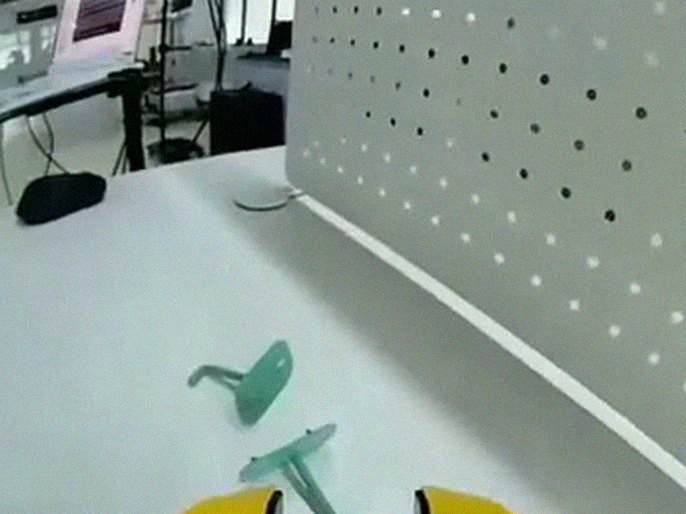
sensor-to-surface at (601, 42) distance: 148 mm
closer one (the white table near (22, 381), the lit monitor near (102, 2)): the white table
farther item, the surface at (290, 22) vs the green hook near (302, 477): the surface at (290, 22)
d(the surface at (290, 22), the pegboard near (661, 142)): 2820 mm
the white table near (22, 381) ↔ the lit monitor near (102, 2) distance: 679 mm
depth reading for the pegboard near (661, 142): 139 mm
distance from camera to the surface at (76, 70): 560 mm
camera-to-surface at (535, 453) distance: 168 mm
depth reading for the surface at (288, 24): 2480 mm
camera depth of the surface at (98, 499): 128 mm
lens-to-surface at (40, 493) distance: 122 mm
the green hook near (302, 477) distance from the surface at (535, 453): 110 mm
